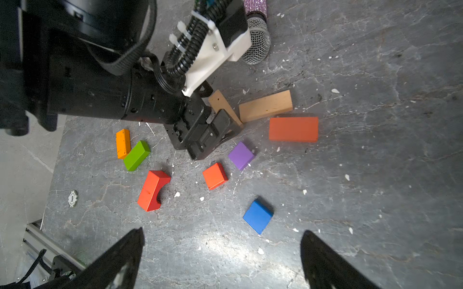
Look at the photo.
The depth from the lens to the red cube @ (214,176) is 0.252 meters.
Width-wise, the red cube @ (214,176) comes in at 0.034 meters.
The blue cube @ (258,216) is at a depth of 0.216 meters.
